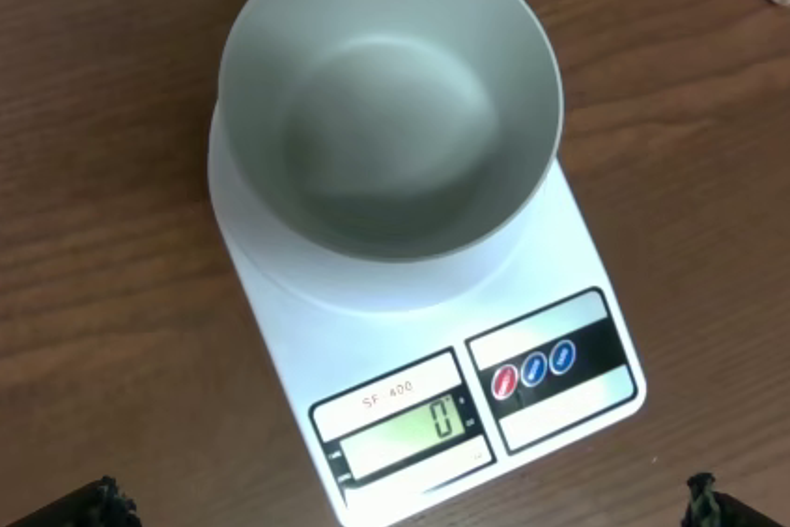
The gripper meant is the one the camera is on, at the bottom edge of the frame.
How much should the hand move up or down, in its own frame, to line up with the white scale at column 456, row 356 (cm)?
Shift 6.2cm down.

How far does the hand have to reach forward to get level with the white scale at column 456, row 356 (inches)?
6.3in in the pointing direction.

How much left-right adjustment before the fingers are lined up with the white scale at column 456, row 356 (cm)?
About 1.9cm right, I think.

